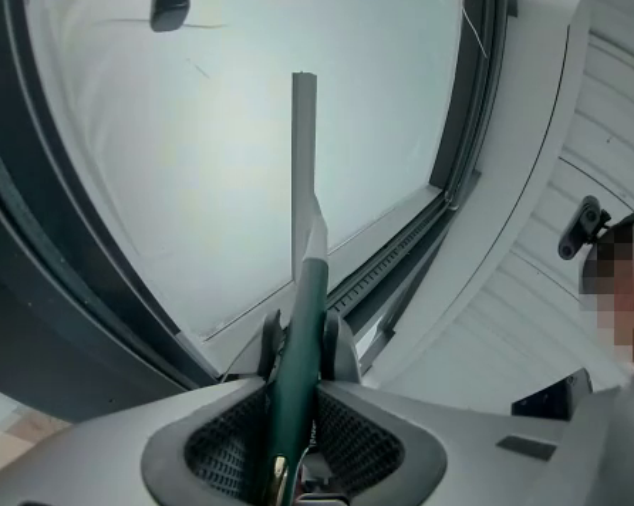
Operator: From the camera's point of view, is the point at <371, 265> or the green handle at <297, 341> farther away? Use a full sentence.
Robot: Comparing the green handle at <297, 341> with the point at <371, 265>, the object at greater depth is the point at <371, 265>.
Operator: When you look at this picture and think about how far things are from the camera, which would you say is nearer, the point at <289, 444> or the point at <478, 239>? Use a full sentence.
Robot: In this photo, of the point at <289, 444> and the point at <478, 239>, the one closer to the camera is the point at <289, 444>.
Operator: Say how far the green handle at <297, 341> is from the point at <398, 344>. Report lengths in centimetres. Use a full sentence.
Robot: The straight-line distance between the green handle at <297, 341> and the point at <398, 344> is 252 cm.
Operator: Of the point at <313, 408> and the point at <398, 344>, which is a longer way from the camera? Use a full sentence.
Robot: Measured from the camera, the farther of the point at <313, 408> and the point at <398, 344> is the point at <398, 344>.
Operator: Is the separation between the point at <354, 299> and the camera under 58 cm? Return a boolean.
Robot: true
